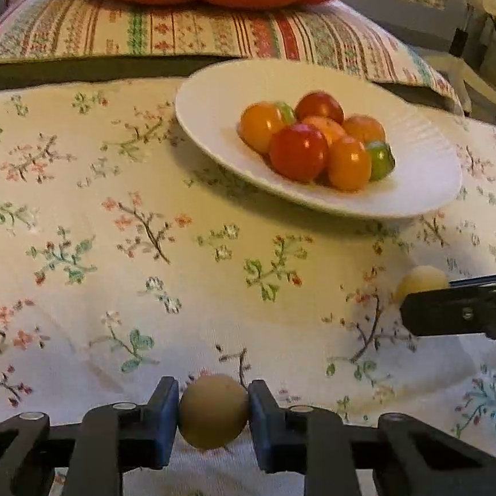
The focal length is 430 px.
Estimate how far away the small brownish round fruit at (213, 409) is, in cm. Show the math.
Actual size ≈ 2.6 cm
Edge pixels: (209, 449), (218, 374)
Apparent size = √((218 − 209)² + (449 − 374)²) = 76 px
Depth = focal length × actual size ÷ apparent size = 430 × 2.6 ÷ 76 = 14.7 cm
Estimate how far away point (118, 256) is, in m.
0.23
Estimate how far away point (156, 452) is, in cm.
10.0
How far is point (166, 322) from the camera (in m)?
0.21
